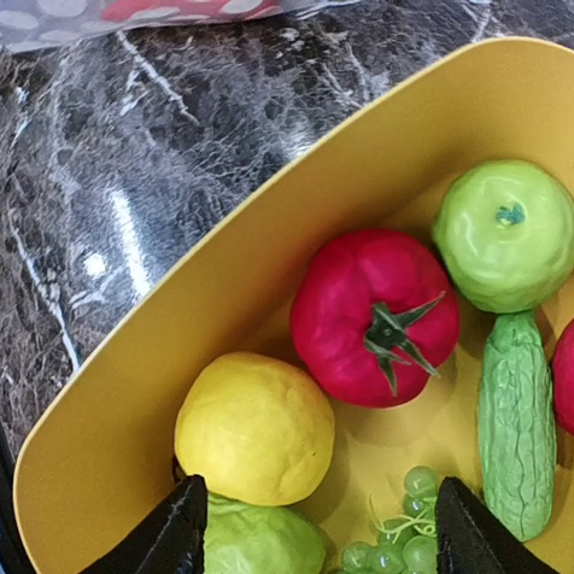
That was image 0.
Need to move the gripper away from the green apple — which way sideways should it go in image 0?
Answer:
Left.
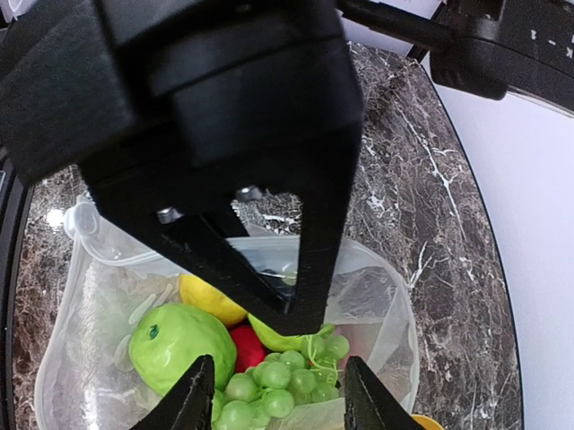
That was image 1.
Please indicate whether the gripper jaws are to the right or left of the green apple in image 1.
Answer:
Right.
